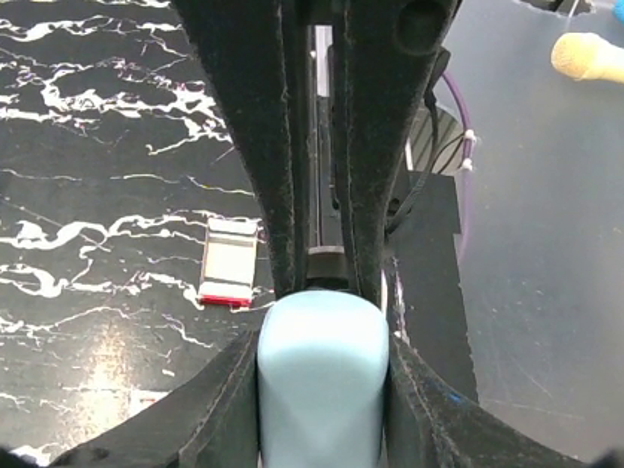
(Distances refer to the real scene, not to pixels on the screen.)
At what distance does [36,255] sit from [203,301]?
5.00 inches

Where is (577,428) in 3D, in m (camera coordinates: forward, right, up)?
(0.434, 0.205, -0.150)

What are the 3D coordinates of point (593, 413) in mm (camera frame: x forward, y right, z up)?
(443, 223, -141)

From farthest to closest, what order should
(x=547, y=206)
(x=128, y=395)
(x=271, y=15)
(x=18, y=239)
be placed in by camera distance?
(x=547, y=206) → (x=18, y=239) → (x=128, y=395) → (x=271, y=15)

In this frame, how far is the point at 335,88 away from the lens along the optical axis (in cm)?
10.4

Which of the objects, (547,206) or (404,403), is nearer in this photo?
(404,403)

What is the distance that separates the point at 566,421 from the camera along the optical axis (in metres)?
0.435

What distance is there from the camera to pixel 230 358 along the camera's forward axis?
119 mm

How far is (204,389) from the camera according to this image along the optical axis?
3.93 inches

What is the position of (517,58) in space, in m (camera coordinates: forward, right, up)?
(0.656, 0.230, 0.194)

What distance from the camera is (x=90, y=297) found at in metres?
0.425

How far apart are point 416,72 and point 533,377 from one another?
16.19 inches

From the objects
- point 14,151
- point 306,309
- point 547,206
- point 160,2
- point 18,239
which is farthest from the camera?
point 160,2

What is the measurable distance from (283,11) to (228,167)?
42.1cm

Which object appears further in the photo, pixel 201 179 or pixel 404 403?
pixel 201 179

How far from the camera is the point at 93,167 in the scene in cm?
48.5

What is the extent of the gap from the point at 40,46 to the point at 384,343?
1.748ft

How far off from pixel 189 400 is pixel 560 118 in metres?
0.613

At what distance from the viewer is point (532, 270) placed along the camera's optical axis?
0.507m

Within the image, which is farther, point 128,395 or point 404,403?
point 128,395

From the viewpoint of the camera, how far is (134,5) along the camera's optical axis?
0.595 metres

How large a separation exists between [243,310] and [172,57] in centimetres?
26.9

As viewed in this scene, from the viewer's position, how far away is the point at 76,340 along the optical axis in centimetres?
40.6
